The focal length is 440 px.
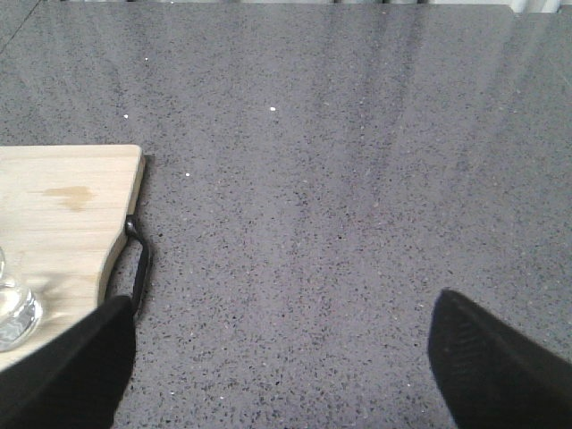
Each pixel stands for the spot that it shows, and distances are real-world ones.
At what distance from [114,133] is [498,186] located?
1.218 feet

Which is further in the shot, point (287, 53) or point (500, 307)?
point (287, 53)

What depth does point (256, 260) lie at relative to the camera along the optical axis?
34.5 centimetres

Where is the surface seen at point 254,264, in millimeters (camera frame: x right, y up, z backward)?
(-27, -46, -343)

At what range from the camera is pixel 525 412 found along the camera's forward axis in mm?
74

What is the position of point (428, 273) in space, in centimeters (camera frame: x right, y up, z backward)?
(10.8, -5.3, -34.0)

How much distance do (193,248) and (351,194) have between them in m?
0.146

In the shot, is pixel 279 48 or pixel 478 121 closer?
pixel 478 121

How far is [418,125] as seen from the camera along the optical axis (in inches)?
18.03

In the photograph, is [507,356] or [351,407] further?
[351,407]

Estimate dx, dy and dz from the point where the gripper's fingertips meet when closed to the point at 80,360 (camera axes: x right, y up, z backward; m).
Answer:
(-0.041, 0.002, 0.031)

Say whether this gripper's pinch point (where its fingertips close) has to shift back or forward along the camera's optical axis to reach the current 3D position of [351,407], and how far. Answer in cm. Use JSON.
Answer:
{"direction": "forward", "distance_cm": 15.8}

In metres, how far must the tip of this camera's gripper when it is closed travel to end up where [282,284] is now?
0.216

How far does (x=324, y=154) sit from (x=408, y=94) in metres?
0.141

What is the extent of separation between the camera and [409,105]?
0.481 meters

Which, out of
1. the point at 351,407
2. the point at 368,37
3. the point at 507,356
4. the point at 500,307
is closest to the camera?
the point at 507,356

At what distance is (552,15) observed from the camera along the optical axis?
0.621m

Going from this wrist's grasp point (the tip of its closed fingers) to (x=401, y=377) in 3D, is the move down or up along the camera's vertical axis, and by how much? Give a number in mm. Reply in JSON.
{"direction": "down", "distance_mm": 81}

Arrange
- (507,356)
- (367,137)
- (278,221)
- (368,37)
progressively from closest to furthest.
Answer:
(507,356)
(278,221)
(367,137)
(368,37)

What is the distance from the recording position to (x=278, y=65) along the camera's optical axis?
526 millimetres

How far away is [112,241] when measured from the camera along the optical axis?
0.333 m

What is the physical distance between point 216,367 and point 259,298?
57mm

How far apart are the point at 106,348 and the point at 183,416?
201mm

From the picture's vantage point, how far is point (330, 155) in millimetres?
426

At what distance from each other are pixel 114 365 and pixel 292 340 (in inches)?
8.45

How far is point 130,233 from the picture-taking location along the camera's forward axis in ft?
1.141

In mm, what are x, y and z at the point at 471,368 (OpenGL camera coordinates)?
(39, -35, -94)
